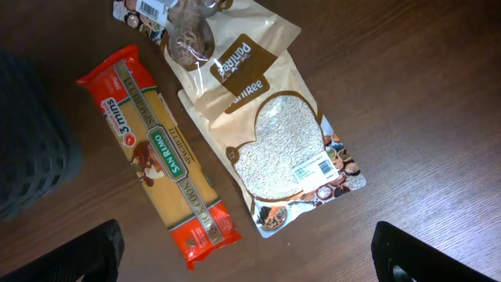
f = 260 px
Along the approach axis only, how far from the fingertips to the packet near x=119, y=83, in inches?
10.6 in forward.

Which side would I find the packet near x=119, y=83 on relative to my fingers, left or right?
Left, that's it.

